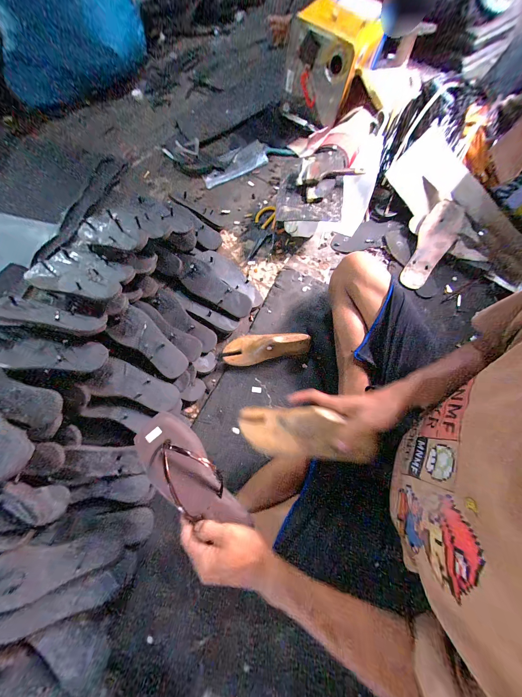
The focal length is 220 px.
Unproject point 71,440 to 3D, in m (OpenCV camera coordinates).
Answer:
(-0.409, 0.198, 0.481)

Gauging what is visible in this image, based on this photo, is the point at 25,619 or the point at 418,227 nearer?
the point at 25,619

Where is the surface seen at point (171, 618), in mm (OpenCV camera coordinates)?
(-190, 574, 474)

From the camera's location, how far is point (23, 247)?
85.2 cm

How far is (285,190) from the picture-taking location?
63.4 centimetres

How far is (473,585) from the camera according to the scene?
186mm

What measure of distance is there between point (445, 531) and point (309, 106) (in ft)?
3.920

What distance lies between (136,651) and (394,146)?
4.534 ft

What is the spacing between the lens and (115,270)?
527 millimetres

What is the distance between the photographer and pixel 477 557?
19.3cm

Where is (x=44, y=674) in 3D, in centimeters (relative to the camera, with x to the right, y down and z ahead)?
(-38.0, 57.2, 39.2)

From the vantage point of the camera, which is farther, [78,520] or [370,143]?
[370,143]

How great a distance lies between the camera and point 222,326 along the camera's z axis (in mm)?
612

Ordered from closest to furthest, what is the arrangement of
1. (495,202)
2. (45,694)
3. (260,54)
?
(45,694) → (495,202) → (260,54)

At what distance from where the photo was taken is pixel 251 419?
408mm

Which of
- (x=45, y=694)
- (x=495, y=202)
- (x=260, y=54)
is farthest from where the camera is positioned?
(x=260, y=54)

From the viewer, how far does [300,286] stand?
655 millimetres

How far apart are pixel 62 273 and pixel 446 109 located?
43.10 inches

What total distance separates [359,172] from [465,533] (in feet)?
2.515

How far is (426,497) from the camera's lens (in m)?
0.267

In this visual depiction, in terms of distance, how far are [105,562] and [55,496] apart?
17.4cm

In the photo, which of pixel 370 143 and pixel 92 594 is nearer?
pixel 92 594

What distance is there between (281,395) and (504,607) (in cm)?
43.3
